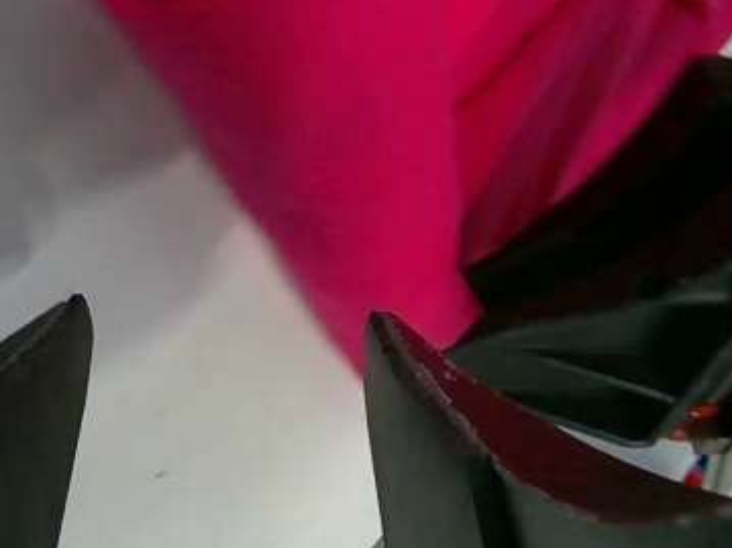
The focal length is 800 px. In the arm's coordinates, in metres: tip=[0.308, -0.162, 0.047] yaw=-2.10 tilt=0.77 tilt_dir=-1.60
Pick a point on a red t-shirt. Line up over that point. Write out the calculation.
Red t-shirt: pixel (282, 43)
Spot straight below the gripper: (119, 241)
Error right in the picture: about 0.016 m
Error up in the picture: about 0.050 m
Picture right, in the arm's axes = (cos(yaw), sin(yaw)) = (cos(-2.10), sin(-2.10)) = (-0.505, -0.863)
Picture up, in the arm's axes = (-sin(yaw), cos(yaw)) = (0.863, -0.505)
Move = error right * picture right + error up * picture up = 0.016 * (-0.505, -0.863) + 0.050 * (0.863, -0.505) = (0.035, -0.039) m
Goal = tip + move = (0.308, -0.162) + (0.035, -0.039) = (0.343, -0.201) m
Length of the move = sqrt(0.035^2 + (-0.039)^2) = 0.052 m
Already lined up (within 0.02 m)? 0.052 >= 0.02, so no
